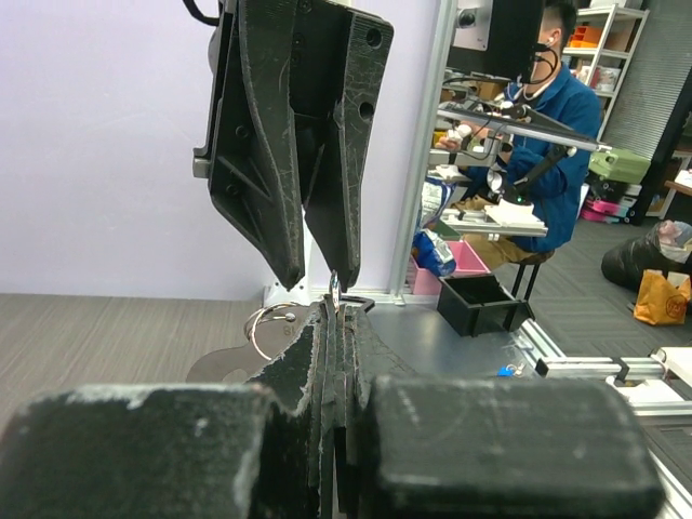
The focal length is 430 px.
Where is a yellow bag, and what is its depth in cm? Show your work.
Position in the image: (664, 297)
Opposite edges: (657, 325), (670, 273)
Size in the image = √((670 − 657)² + (325 − 273)²) = 54 px
True size ≈ 34.1 cm
Distance from the camera = focal length × true size ÷ size in the image = 430 × 34.1 ÷ 54 = 271.5 cm
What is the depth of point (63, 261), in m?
0.840
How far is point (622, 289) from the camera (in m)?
3.017
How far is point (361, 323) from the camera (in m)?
0.121
